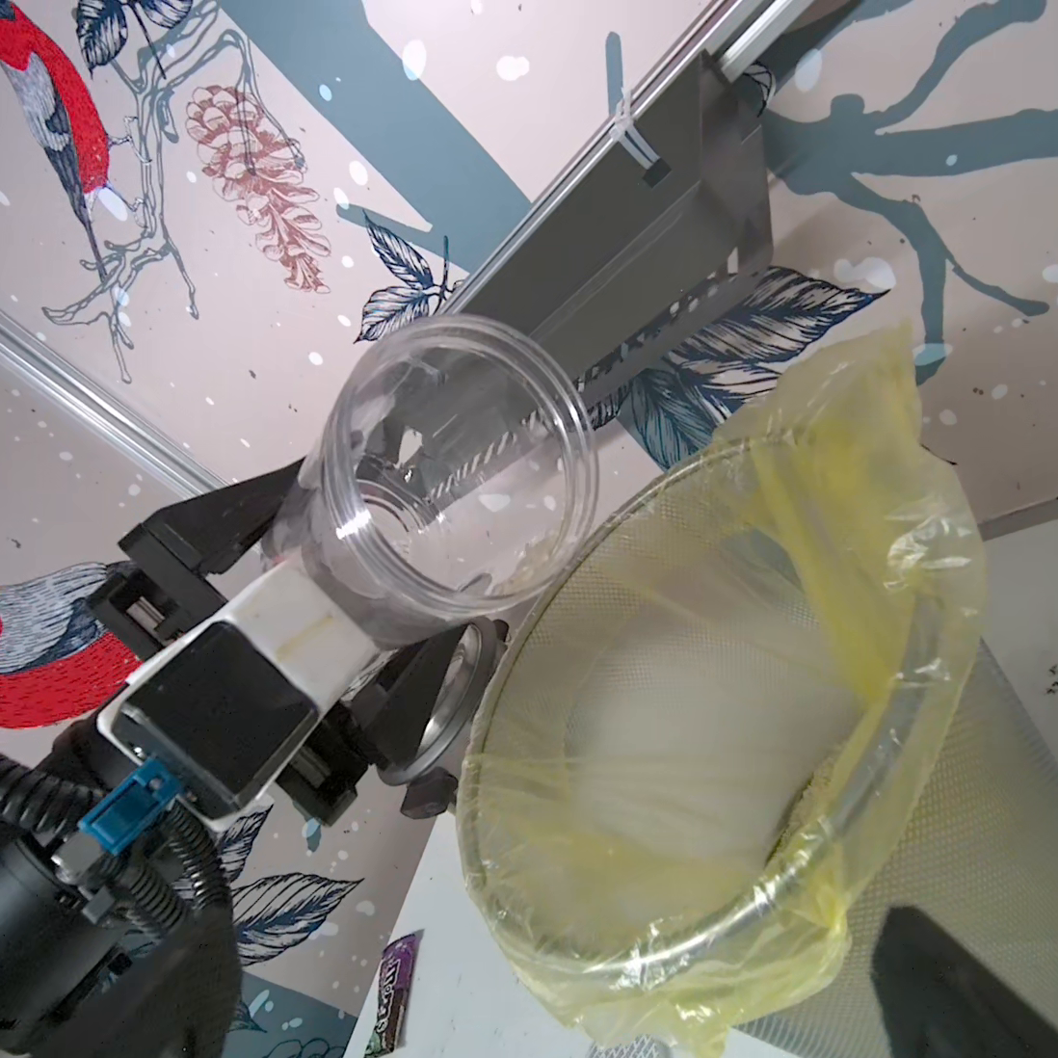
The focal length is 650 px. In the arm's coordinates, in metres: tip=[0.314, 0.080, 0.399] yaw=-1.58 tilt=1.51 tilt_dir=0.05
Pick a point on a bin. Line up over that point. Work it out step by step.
Bin: at (1028, 832)
Where the gripper would land: below the picture
Gap right in the picture ≈ 0.051 m
Gap up in the picture ≈ 0.130 m
Picture right, in the arm's axes = (cos(yaw), sin(yaw)) = (cos(-1.58), sin(-1.58)) = (-0.009, -1.000)
Picture up, in the arm's axes = (-sin(yaw), cos(yaw)) = (1.000, -0.009)
Move = gap right * picture right + gap up * picture up = 0.051 * (-0.009, -1.000) + 0.130 * (1.000, -0.009) = (0.130, -0.052) m
Goal = tip + move = (0.314, 0.080) + (0.130, -0.052) = (0.444, 0.028) m
Length of the move = sqrt(0.130^2 + (-0.052)^2) = 0.140 m
Lined up before moving (within 0.02 m)? 0.140 >= 0.02, so no
